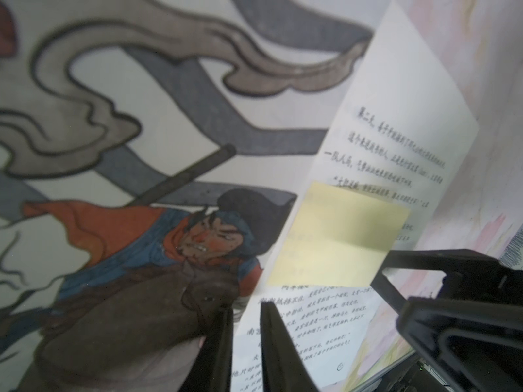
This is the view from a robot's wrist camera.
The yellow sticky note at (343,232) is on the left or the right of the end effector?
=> right
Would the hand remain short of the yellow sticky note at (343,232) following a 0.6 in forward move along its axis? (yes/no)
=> yes
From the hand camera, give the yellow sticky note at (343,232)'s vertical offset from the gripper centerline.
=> up 0.6 in
